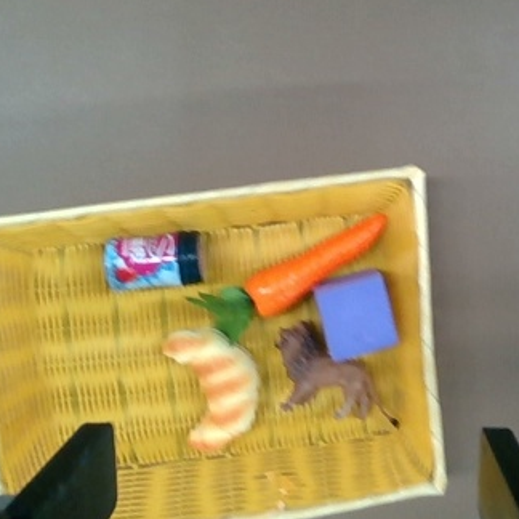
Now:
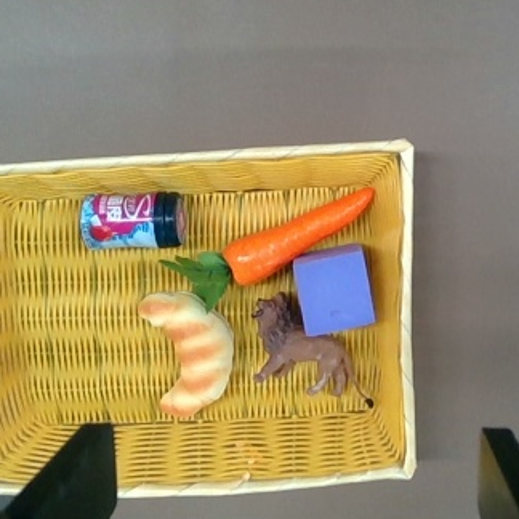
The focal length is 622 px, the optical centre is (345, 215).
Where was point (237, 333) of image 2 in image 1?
[261, 365]
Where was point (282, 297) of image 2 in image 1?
[304, 325]
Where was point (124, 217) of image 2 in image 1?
[147, 257]
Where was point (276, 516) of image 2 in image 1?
out of view
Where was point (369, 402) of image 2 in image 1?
[394, 423]
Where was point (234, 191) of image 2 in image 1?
[250, 225]
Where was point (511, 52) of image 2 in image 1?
[505, 77]
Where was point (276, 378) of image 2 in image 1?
[301, 406]
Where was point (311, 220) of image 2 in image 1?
[328, 248]
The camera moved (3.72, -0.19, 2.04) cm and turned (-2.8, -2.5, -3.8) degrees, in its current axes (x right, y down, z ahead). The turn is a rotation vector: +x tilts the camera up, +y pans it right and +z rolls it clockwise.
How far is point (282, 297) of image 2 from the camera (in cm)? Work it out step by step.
Match in image 1: (304, 325)
Lens distortion: small
Without the rotation = (304, 325) rotated by (2.8, 2.5, 3.8) degrees = (325, 292)
Parallax in x = 325 - 282 = 43 px
Pixels from centre = 325 - 345 = -20 px
Depth = (focal length * move right - pixels from centre * move ahead) / parallax = (622 * 3.72 - (-20) * 2.04) / 43 = (2313.84 - (-40.8)) / 43 = 2354.64 / 43 = 54.8 cm
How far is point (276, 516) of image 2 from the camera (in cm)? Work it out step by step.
Match in image 1: out of view, so can't triangulate
Depth ≈ 60.3 cm
